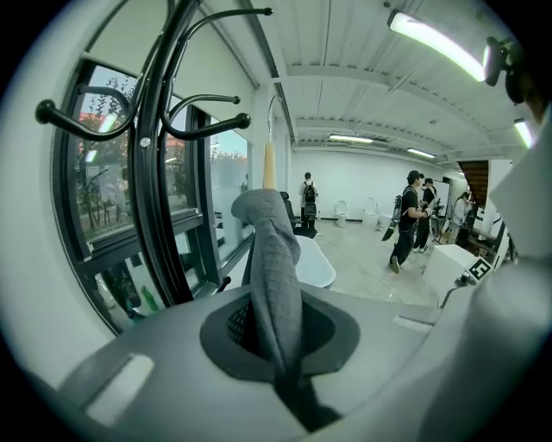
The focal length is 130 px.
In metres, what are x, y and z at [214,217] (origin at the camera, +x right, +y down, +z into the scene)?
(-0.445, -0.015, 0.883)

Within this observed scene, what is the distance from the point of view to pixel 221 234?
3.987 ft

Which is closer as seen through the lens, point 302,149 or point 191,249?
point 191,249

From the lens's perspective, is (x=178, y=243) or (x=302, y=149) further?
(x=302, y=149)

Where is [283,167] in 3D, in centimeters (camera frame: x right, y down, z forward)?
(14.4, -102.8, 244.3)

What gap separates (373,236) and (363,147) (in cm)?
289.2

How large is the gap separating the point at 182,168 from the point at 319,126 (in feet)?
10.604

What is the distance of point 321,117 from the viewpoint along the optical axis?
2.519 metres

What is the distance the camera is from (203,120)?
652 millimetres

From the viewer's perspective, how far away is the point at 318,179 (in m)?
4.309

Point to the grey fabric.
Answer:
(279, 258)

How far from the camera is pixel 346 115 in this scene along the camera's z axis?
7.303ft

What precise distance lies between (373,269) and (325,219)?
3.007 meters

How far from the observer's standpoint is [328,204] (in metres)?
4.473

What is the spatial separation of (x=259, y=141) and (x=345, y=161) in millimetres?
3770

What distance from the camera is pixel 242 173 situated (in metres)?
1.404

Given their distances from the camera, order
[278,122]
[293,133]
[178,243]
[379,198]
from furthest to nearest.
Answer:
[379,198] > [293,133] > [278,122] > [178,243]

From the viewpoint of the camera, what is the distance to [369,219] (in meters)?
3.899
